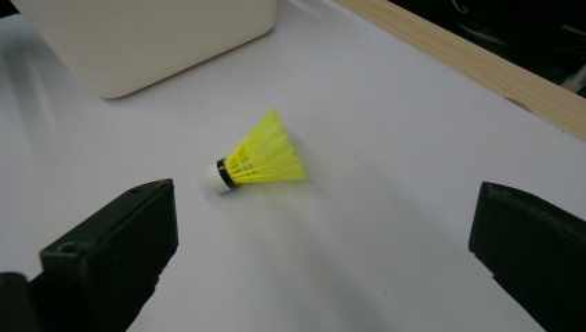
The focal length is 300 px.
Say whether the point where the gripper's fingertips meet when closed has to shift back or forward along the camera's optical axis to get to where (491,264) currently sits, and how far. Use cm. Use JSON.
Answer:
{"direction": "back", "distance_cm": 3.1}

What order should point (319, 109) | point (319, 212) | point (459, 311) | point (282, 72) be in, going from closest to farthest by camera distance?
point (459, 311)
point (319, 212)
point (319, 109)
point (282, 72)

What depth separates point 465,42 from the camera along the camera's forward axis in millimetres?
411

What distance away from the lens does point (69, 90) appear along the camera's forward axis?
34.8cm

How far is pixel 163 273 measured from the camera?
0.221 metres

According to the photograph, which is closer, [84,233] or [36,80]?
[84,233]

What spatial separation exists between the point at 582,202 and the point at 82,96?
497 mm

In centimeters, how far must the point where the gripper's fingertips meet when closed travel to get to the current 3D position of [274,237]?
13.3

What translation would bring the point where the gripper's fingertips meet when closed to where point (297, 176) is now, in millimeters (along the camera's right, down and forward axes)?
(-4, 2, 134)

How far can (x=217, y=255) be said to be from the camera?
22.7 centimetres

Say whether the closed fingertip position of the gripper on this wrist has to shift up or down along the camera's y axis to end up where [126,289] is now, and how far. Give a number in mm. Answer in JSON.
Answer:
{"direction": "down", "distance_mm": 21}

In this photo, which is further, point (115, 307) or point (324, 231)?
point (324, 231)

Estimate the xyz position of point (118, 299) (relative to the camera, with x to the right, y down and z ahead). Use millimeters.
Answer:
(-37, 28, 63)

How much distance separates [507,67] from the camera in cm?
37.6

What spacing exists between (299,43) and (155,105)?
0.190 metres

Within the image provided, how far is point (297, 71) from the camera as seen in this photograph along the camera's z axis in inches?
13.80

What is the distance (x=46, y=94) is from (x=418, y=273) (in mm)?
428

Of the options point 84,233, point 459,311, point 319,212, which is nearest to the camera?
point 84,233

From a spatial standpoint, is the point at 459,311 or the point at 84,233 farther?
the point at 459,311

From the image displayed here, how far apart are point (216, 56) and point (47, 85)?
0.202 m

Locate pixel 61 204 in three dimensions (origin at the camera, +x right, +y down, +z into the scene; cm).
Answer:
(-20.2, 3.3, 26.0)

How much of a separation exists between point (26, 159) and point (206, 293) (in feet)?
0.768

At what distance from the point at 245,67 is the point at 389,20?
0.239 m

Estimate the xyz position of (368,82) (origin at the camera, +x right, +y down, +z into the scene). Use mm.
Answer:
(85, -93, 336)

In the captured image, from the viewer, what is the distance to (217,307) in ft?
0.676

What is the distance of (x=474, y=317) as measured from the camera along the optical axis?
194mm

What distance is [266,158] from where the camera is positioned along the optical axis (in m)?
0.229
